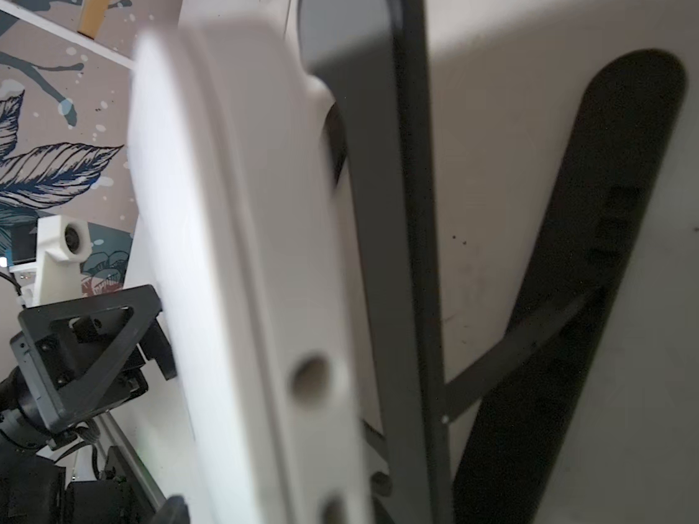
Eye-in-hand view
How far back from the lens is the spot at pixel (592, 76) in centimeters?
18.7 cm.
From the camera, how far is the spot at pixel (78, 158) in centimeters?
64.5 cm.
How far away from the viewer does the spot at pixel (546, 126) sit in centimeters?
19.5 cm.
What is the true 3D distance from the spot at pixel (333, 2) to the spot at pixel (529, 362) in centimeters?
14.5 cm.
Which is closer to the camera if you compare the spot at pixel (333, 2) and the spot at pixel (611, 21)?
The spot at pixel (333, 2).
